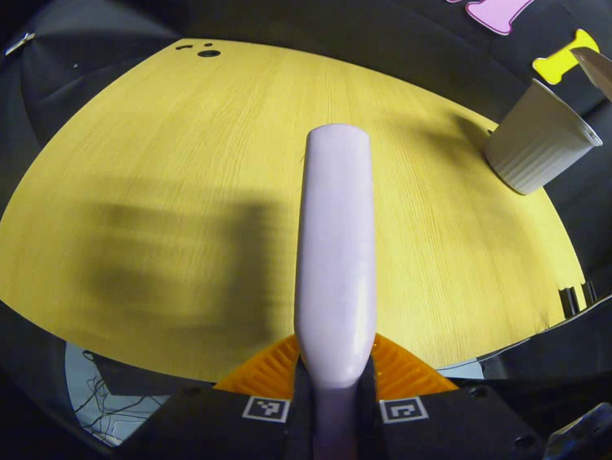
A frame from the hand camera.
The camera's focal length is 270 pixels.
[INFO] the surface at x=341, y=250 → the yellow desktop located at x=169, y=186 length: 25 centimeters
[INFO] the broom handle located at x=336, y=243/the yellow desktop located at x=169, y=186 closer to camera: the broom handle
[INFO] the surface at x=122, y=269 depth (from camera): 21 centimeters
[INFO] the broom handle located at x=336, y=243 distance from the surface at x=438, y=229: 29 centimeters
[INFO] the surface at x=139, y=279 depth beyond the surface at x=356, y=355: 12 centimeters
